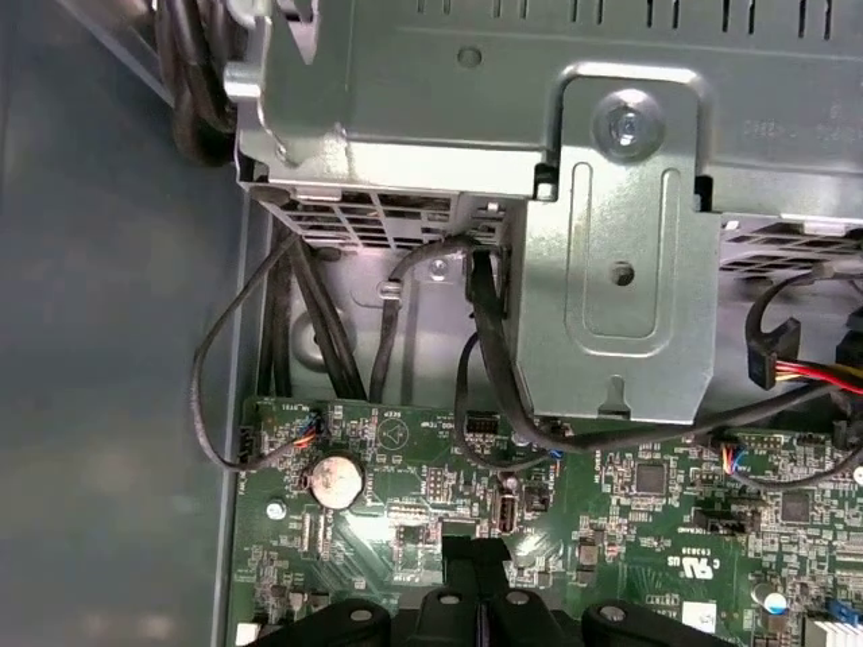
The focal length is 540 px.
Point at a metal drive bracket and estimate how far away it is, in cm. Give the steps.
Pixel: (615, 259)
Opposite edges: (608, 415), (625, 66)
Size in the image = sqrt((625 - 608)**2 + (415 - 66)**2) = 349 px
True size ~ 8.6 cm
Distance = focal length * true size / size in the image = 540 * 8.6 / 349 = 13.3 cm
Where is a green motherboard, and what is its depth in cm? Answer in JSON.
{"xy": [645, 525], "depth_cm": 20.8}
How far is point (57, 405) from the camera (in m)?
0.11
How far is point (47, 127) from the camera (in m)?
0.10
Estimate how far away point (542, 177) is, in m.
0.14
